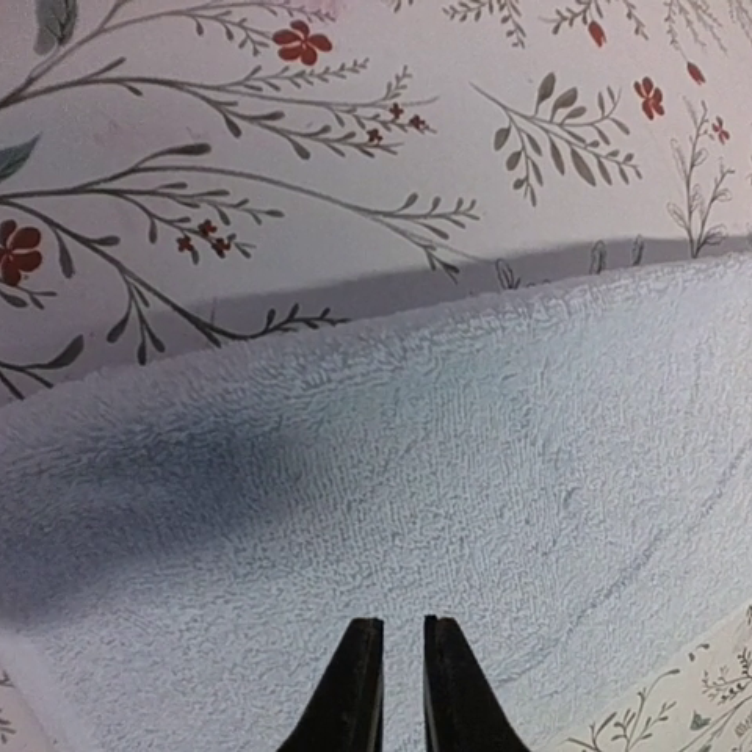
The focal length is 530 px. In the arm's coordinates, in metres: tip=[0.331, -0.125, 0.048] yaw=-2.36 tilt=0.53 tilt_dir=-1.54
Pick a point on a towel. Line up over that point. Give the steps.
Towel: pixel (572, 469)
Going straight down, the gripper lands at: (347, 562)
Offset right in the picture ≈ 0.071 m
Offset up in the picture ≈ 0.017 m
Picture right, in the arm's axes = (cos(yaw), sin(yaw)) = (cos(-2.36), sin(-2.36)) = (-0.710, -0.704)
Picture up, in the arm's axes = (-sin(yaw), cos(yaw)) = (0.704, -0.710)
Move = offset right × picture right + offset up × picture up = 0.071 × (-0.710, -0.704) + 0.017 × (0.704, -0.710) = (-0.038, -0.062) m
Goal = tip + move = (0.331, -0.125) + (-0.038, -0.062) = (0.293, -0.187) m
Length of the move = √((-0.038)² + (-0.062)²) = 0.073 m
Lined up before the move (within 0.02 m)? 0.073 ≥ 0.02, so no
